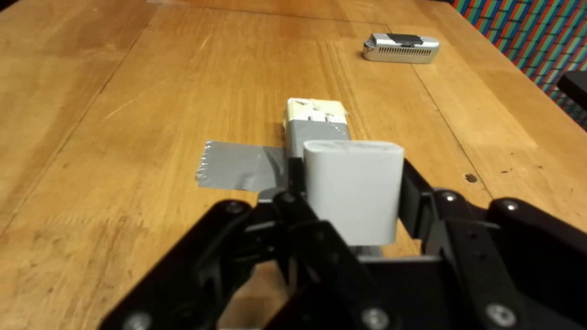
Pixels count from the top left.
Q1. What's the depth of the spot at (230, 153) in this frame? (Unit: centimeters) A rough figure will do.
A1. 25

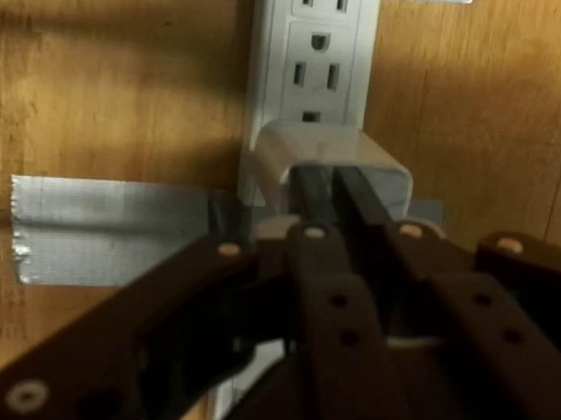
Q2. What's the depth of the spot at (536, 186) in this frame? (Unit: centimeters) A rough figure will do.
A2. 28

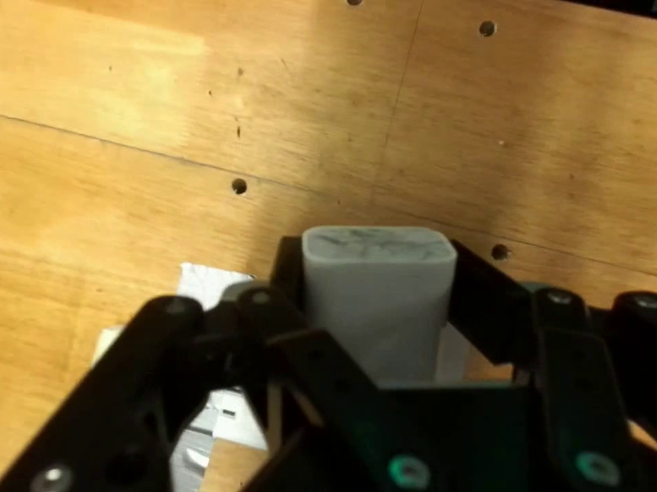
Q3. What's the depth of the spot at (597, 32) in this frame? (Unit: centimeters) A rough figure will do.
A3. 31

